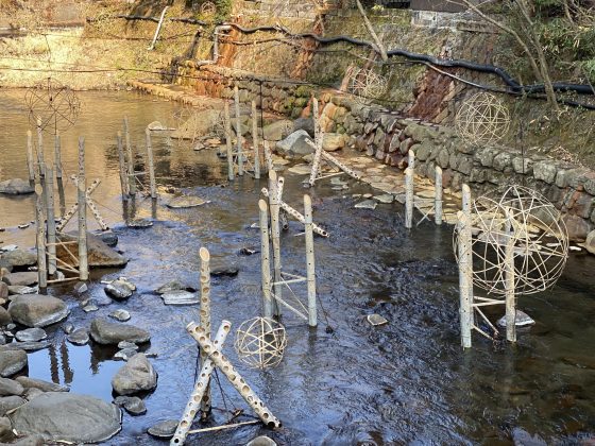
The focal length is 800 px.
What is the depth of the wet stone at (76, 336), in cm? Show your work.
Opposite edges: (66, 336), (89, 336)
Real span ≈ 34.2 cm
Span in pixels = 89 - 66 = 23 px
Depth = focal length * real span / span in pixels = 800 * 34.2 / 23 = 1189.6 cm
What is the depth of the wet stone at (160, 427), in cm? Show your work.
Opposite edges: (147, 428), (175, 430)
Real span ≈ 32.8 cm
Span in pixels = sqrt((175 - 147)^2 + (430 - 428)^2) = 28 px
Depth = focal length * real span / span in pixels = 800 * 32.8 / 28 = 937.1 cm
